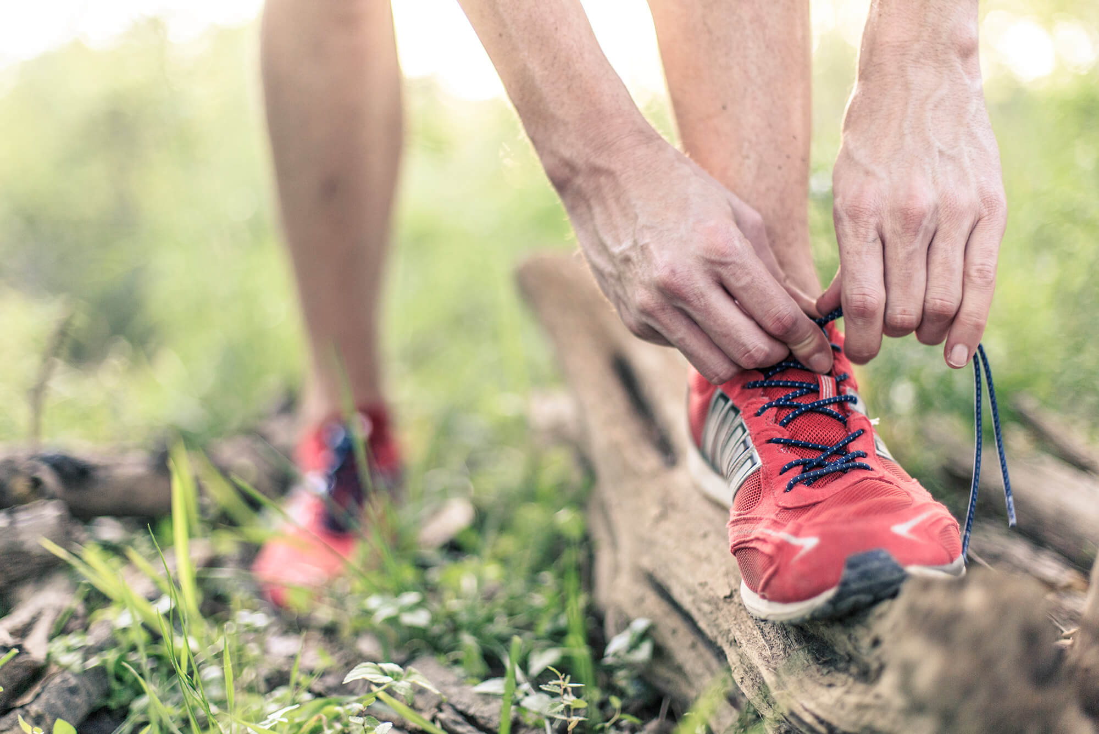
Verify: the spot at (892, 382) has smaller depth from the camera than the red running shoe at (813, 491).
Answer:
nope
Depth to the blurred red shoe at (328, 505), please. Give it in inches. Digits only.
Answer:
27.0
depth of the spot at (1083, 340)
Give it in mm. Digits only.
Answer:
730
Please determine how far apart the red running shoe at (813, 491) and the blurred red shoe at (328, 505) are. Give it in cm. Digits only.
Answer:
42.0
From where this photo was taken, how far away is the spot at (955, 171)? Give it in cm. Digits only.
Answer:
42.1
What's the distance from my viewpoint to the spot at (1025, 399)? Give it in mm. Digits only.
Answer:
744
